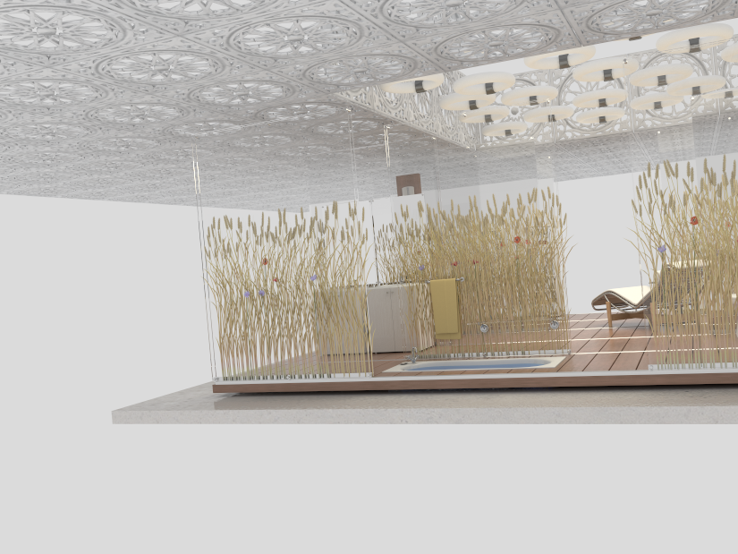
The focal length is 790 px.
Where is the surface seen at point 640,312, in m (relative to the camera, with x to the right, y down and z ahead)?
(3.57, 0.47, 10.58)

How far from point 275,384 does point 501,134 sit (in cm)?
348

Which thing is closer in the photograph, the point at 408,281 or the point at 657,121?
the point at 657,121

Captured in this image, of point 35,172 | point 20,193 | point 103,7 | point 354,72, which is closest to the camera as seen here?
point 103,7

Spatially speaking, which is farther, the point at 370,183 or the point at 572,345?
the point at 370,183

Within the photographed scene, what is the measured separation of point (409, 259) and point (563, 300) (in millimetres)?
1699

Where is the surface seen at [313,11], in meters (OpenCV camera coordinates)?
(-0.37, -1.77, 5.28)

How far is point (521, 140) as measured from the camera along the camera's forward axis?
8.22 meters

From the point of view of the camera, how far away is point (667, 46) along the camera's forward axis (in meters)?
8.15

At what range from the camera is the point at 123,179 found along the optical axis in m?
12.6

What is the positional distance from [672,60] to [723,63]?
1.24 feet

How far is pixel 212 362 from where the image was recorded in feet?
27.2

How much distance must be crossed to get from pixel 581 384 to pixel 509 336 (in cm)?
154

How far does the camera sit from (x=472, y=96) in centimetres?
976

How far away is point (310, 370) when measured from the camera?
786 centimetres

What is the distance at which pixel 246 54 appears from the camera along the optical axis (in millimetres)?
6124

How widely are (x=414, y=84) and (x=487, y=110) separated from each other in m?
1.07

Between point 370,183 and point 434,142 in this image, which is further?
point 370,183

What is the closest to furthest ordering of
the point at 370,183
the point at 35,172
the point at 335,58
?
the point at 335,58
the point at 370,183
the point at 35,172

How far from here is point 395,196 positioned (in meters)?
8.76

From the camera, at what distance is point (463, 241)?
8.50m

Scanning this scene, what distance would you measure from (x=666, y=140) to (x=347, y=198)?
2.87 m

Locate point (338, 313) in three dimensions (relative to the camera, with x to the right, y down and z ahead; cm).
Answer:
(-30, 36, 772)
